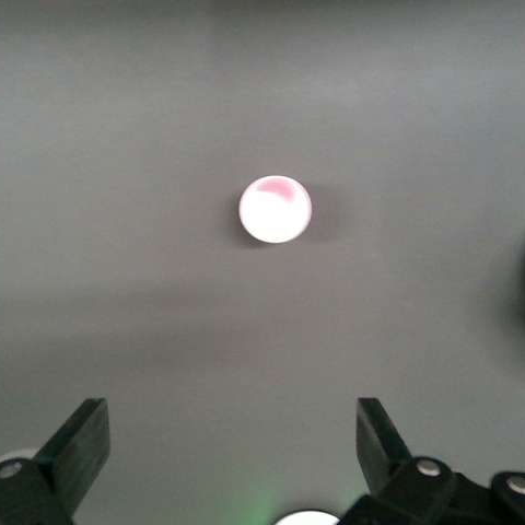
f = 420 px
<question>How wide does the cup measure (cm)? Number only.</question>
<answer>9.2</answer>
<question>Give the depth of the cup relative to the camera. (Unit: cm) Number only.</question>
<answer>54.7</answer>
